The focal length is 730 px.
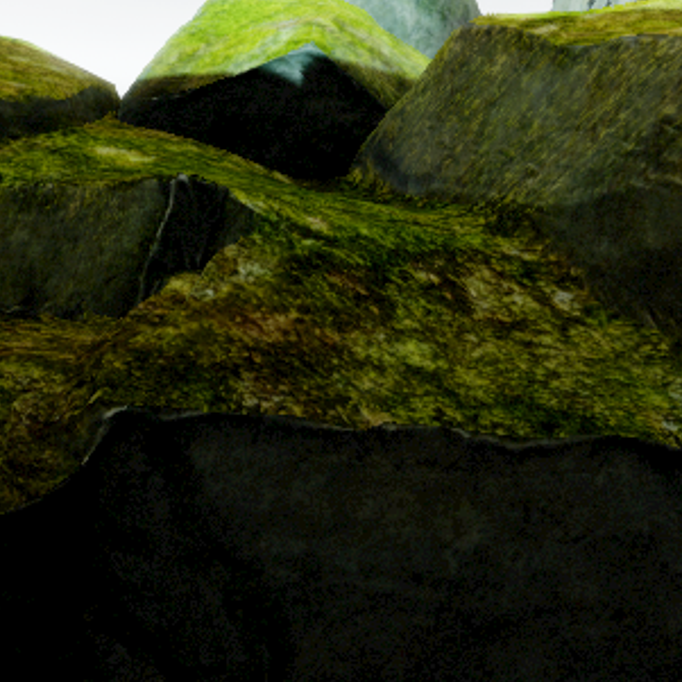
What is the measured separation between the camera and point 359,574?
4.50ft

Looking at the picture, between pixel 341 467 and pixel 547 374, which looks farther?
pixel 547 374

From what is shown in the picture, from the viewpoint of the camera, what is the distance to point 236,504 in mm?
1310

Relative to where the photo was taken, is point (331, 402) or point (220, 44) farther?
point (220, 44)

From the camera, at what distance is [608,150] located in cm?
204

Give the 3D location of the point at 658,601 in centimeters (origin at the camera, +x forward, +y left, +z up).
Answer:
(147, -62, -53)

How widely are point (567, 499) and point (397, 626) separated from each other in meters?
0.41

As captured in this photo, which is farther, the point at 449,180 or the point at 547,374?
the point at 449,180

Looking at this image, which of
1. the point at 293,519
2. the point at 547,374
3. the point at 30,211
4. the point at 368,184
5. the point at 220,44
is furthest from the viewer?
the point at 220,44

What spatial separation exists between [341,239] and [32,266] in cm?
92

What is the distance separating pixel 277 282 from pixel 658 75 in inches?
42.9

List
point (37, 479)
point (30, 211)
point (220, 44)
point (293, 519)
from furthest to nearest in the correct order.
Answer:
point (220, 44)
point (30, 211)
point (293, 519)
point (37, 479)

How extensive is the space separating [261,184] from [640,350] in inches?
50.3

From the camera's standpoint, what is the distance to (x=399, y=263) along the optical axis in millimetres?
1870

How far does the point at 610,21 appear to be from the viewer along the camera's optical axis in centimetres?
260

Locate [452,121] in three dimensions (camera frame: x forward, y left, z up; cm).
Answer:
(278, -36, 74)

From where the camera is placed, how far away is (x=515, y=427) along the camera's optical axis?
55.3 inches

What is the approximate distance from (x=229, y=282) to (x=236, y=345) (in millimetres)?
228

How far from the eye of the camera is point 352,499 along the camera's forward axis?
1349mm

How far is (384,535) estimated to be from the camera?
137 cm

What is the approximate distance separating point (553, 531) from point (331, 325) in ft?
1.99

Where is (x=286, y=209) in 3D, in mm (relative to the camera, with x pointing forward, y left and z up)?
(1995, 155, 331)

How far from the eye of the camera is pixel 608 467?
1.41 meters
